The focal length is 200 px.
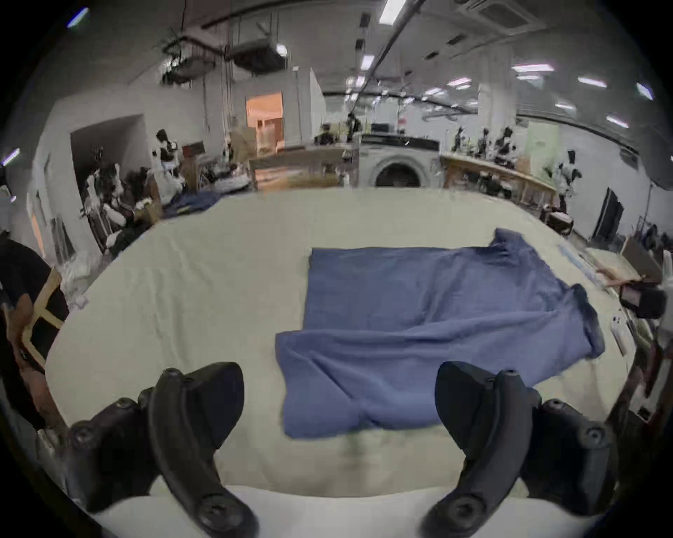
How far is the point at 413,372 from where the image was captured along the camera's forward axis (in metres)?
0.212

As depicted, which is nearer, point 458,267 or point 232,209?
point 458,267

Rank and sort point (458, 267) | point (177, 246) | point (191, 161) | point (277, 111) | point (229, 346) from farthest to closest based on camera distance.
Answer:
point (277, 111)
point (191, 161)
point (177, 246)
point (458, 267)
point (229, 346)

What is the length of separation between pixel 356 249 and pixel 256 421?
1.169 ft

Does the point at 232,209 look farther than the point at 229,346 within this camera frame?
Yes

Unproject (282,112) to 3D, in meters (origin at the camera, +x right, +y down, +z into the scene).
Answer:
(-1.585, -4.615, 4.519)

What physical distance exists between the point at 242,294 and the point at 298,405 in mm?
222

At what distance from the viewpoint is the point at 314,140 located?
2328 millimetres

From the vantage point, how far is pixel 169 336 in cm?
24.6

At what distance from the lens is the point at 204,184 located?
11.339 feet

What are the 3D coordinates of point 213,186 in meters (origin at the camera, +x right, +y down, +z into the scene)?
(-2.496, -1.681, 3.327)

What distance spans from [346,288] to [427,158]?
1.330 metres

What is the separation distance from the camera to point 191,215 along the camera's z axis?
707 millimetres

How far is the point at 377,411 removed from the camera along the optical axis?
17.7cm

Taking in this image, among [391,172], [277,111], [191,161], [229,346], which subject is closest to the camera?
[229,346]

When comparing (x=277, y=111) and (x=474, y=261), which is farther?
(x=277, y=111)

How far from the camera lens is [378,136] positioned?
1114mm

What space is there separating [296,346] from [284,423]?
0.104 metres

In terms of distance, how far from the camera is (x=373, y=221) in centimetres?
57.9

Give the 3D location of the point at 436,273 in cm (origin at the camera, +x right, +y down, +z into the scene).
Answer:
(18.9, 0.8, 34.8)

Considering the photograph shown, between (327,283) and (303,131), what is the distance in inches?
244.86

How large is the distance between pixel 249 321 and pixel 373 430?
0.231 m

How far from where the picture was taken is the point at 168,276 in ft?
1.228
